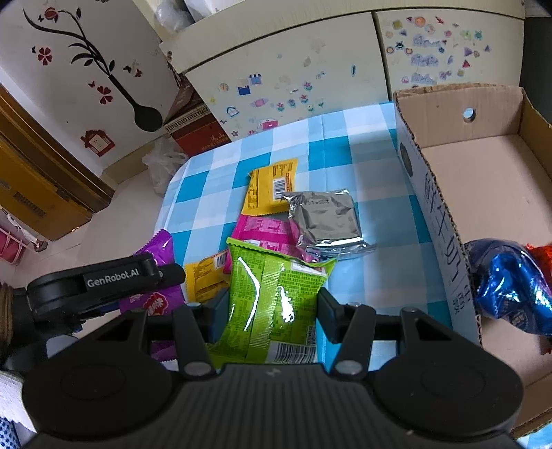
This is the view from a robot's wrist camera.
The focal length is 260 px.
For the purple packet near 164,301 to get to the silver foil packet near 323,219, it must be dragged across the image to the right.
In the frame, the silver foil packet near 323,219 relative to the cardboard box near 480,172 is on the left.
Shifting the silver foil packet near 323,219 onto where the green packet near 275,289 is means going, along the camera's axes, 0.042 m to the left, 0.040 m down and 0.090 m back.
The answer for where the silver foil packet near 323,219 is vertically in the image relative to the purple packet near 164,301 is up.
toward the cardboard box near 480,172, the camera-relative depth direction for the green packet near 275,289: farther
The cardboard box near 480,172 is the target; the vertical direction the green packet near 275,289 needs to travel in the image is up.
